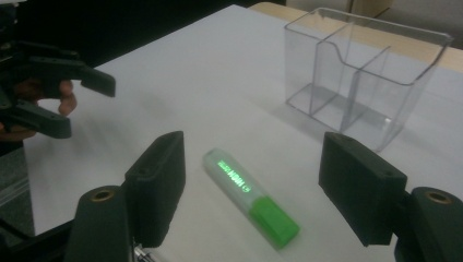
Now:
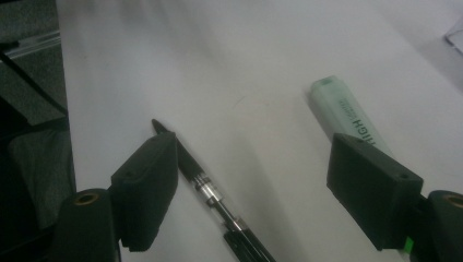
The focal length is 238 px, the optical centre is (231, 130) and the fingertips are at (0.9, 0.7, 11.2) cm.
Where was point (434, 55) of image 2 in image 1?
[282, 114]
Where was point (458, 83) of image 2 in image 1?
[303, 130]
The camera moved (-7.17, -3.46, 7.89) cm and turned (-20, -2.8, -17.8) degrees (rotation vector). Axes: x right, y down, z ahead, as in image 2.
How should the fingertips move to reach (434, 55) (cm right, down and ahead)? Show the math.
In image 1: (282, 114)
Lens distortion: small
With the camera's turn undone = (282, 114) rotated by (20, 2.8, 17.8) degrees = (315, 46)
Shift in x = 315 - 434 = -119 px
Pixels from centre = 315 - 231 = 84 px
Depth = (focal length * move right - pixels from centre * move ahead) / shift = (238 * (-7.17) - 84 * 7.89) / (-119) = (-1706.46 - 662.76) / (-119) = -2369.22 / (-119) = 19.9 cm
Right of the camera ~ 17.1 cm
Down from the camera ~ -6.4 cm
Offset = (right, down, depth) - fingertips = (17.1, -6.4, 19.9) - (0.9, 0.7, 11.2) = (16.2, -7.1, 8.7) cm
Is that point where the fingertips would close? no
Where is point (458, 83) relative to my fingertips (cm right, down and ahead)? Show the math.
In image 1: (303, 130)
Lens distortion: small
With the camera's turn undone = (303, 130) rotated by (20, 2.8, 17.8) degrees = (329, 70)
Shift in x = 329 - 458 = -129 px
Pixels from centre = 329 - 231 = 98 px
Depth = (focal length * move right - pixels from centre * move ahead) / shift = (238 * (-7.17) - 98 * 7.89) / (-129) = (-1706.46 - 773.22) / (-129) = -2479.68 / (-129) = 19.2 cm
Right of the camera = (x - centre x) * depth / focal length = (458 - 231) * 19.2 / 238 = 18.3 cm
Down from the camera = (y - centre y) * depth / focal length = (83 - 130) * 19.2 / 238 = -3.8 cm
Offset = (right, down, depth) - fingertips = (18.3, -3.8, 19.2) - (0.9, 0.7, 11.2) = (17.4, -4.5, 8.0) cm
Is that point where the fingertips would close? no
